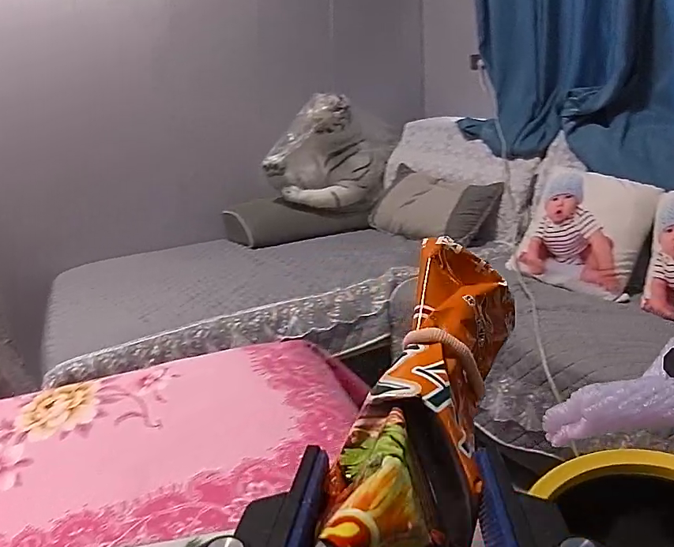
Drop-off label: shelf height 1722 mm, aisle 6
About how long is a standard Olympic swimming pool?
50 metres

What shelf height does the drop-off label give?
The label gives a shelf height of 1722 mm.

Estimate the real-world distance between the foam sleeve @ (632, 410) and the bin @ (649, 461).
0.9 ft

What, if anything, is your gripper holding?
I'm holding an orange food packet with a beige band around its top.

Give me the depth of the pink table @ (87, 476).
1.4 ft

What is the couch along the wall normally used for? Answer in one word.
Sitting

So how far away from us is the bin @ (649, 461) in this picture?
1.3 ft

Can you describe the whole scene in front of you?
I see a room with a grey quilted corner sofa, cushions printed with a baby's picture, and a stuffed toy wrapped in clear plastic. Blue curtains hang at the upper right, and a pink floral cloth covers a surface at the lower left. An orange packet is in front of me, near a dark container with a yellow rim.

